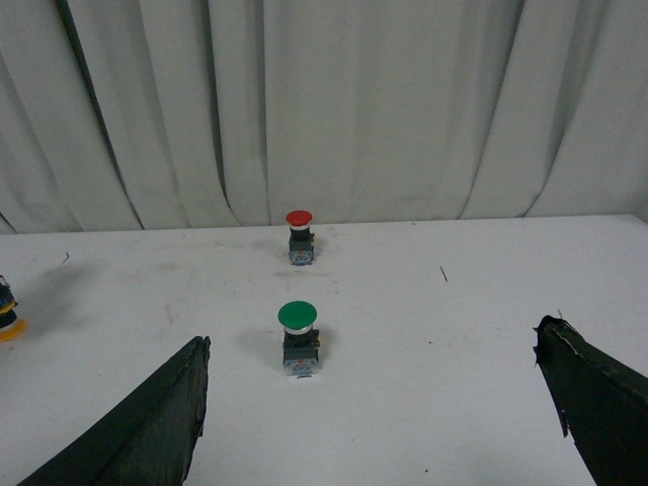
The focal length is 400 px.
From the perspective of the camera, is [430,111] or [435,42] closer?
[435,42]

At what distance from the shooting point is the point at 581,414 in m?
0.085

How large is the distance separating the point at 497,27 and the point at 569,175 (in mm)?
272

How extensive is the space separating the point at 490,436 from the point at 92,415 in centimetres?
37.6

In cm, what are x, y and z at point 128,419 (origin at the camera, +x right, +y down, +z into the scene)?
(-3.5, 3.0, 7.0)

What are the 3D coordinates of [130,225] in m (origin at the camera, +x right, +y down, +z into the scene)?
(-0.346, -0.040, 0.714)

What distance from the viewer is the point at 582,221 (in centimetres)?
70.0

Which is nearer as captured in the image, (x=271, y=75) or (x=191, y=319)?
(x=191, y=319)

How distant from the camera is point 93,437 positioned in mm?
67

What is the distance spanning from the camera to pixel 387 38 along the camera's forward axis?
20.86 inches

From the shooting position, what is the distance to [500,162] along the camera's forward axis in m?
0.631

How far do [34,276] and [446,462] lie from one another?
61.7 cm

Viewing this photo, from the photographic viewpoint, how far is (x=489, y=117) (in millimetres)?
600

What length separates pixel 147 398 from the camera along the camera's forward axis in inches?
2.98

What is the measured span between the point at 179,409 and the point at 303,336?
316 millimetres

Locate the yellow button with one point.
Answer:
(8, 322)

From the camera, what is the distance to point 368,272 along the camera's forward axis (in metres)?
0.584

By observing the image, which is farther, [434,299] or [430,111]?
[430,111]
